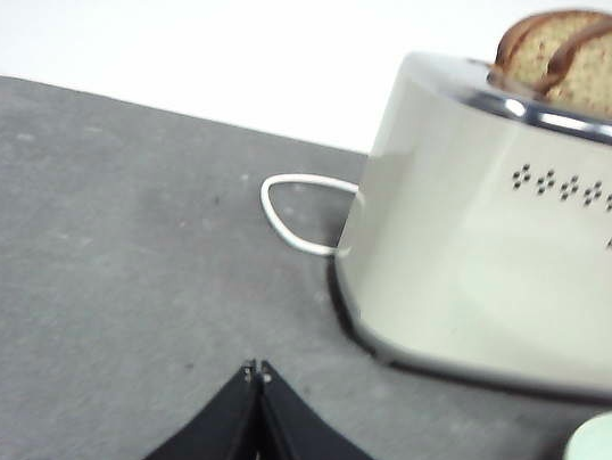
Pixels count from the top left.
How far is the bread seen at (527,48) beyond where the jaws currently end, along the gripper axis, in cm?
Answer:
25.0 cm
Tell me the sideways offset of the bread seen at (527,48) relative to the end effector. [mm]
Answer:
175 mm right
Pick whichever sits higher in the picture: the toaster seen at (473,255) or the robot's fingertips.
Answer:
The toaster seen at (473,255)
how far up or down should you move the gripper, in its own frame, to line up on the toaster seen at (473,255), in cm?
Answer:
2.2 cm down
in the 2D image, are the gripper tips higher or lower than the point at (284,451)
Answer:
Higher
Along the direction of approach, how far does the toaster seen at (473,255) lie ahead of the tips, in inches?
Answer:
6.6 in
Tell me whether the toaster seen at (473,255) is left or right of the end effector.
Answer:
Right
